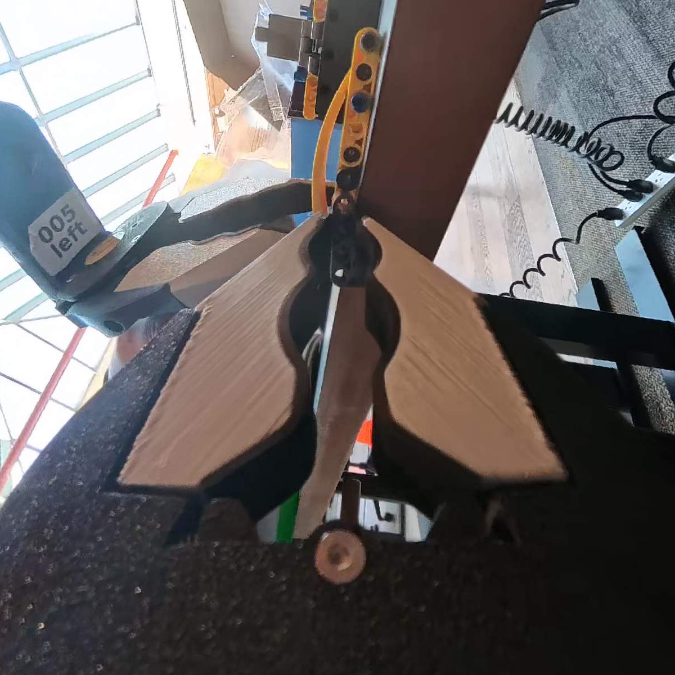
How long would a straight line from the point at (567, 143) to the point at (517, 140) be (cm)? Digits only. 99.5
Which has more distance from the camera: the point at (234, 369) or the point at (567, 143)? point at (567, 143)
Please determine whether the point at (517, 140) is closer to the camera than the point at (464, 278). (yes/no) yes
